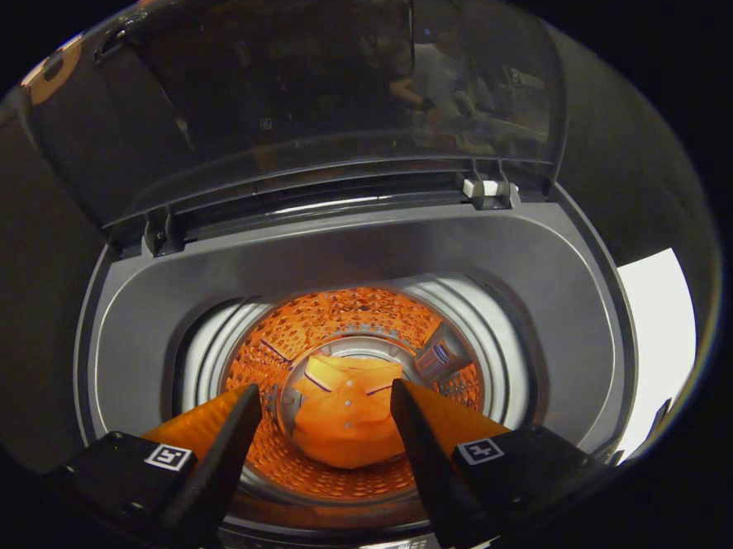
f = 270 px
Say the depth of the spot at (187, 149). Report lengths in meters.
0.144 meters
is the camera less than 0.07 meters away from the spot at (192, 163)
no
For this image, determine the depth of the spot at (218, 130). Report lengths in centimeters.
14.2 centimeters
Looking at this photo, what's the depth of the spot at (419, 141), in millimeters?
172 millimeters
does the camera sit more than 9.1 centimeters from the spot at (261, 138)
yes
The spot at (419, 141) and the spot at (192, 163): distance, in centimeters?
17.2 centimeters
